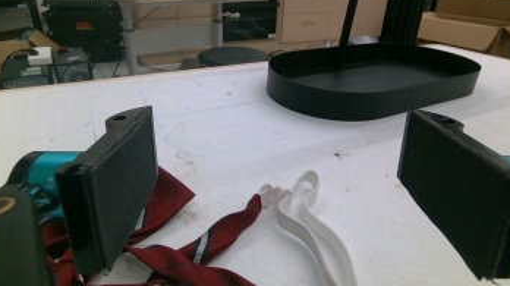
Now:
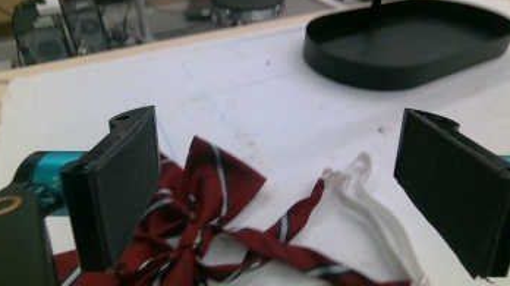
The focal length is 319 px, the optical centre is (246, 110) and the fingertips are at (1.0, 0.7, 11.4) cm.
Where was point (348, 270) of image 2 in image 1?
out of view
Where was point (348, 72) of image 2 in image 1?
[311, 100]
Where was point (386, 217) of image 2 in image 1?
[330, 242]
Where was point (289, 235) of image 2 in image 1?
[207, 255]
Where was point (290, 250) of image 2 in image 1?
[203, 271]
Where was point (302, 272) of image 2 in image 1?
out of view
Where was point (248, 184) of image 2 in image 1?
[171, 198]
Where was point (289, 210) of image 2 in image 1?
[212, 226]
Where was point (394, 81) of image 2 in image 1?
[360, 109]
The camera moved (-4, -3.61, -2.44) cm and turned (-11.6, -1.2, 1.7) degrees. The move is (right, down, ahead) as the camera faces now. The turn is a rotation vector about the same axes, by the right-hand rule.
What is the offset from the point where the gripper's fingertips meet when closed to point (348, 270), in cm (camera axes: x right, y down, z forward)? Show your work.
Match in image 1: out of view, so can't triangulate
Estimated depth ≈ 17.0 cm
Right of the camera = (x - centre x) × depth / focal length = (348 - 246) × 17.0 / 319 = 5.4 cm
Down from the camera = (y - centre y) × depth / focal length = (270 - 110) × 17.0 / 319 = 8.5 cm
Offset = (right, down, depth) - fingertips = (5.4, 8.5, 17.0) - (1.0, 0.7, 11.4) = (4.4, 7.8, 5.6) cm
If I closed now, would that point be between the fingertips? no
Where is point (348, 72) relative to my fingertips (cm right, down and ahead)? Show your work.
Match in image 1: (311, 100)
Lens distortion: small
With the camera's turn undone = (311, 100) rotated by (11.6, 1.2, -1.7) degrees = (319, 32)
Shift in y = 32 - 72 = -40 px
Pixels from centre = 32 - 110 = -78 px
Depth = (focal length × move down - pixels from centre × move ahead) / shift = (319 × (-3.61) - (-78) × (-2.44)) / (-40) = (-1151.59 - 190.32) / (-40) = -1341.91 / (-40) = 33.5 cm
Right of the camera = (x - centre x) × depth / focal length = (348 - 246) × 33.5 / 319 = 10.7 cm
Down from the camera = (y - centre y) × depth / focal length = (72 - 110) × 33.5 / 319 = -4.0 cm
Offset = (right, down, depth) - fingertips = (10.7, -4.0, 33.5) - (1.0, 0.7, 11.4) = (9.7, -4.7, 22.1) cm
If I closed now, would that point be between the fingertips? no
